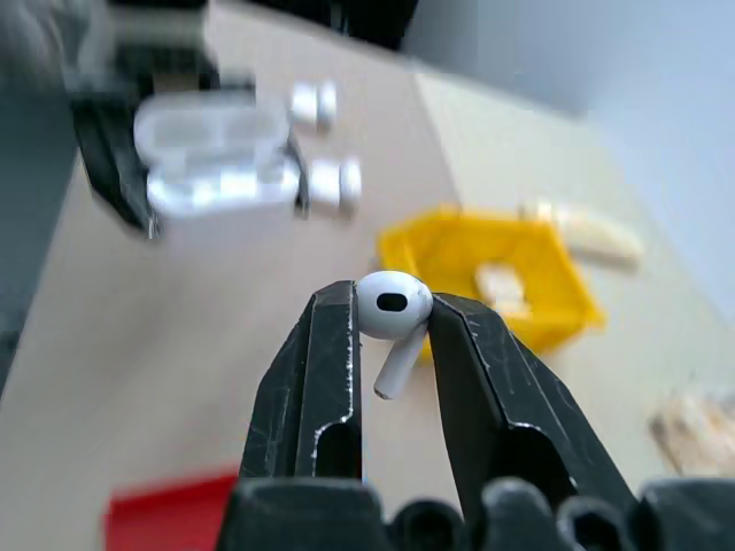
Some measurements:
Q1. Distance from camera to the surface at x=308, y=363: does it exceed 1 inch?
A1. yes

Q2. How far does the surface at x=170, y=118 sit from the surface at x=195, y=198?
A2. around 25 millimetres

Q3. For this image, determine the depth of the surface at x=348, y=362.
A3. around 65 millimetres

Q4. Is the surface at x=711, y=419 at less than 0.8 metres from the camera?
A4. yes

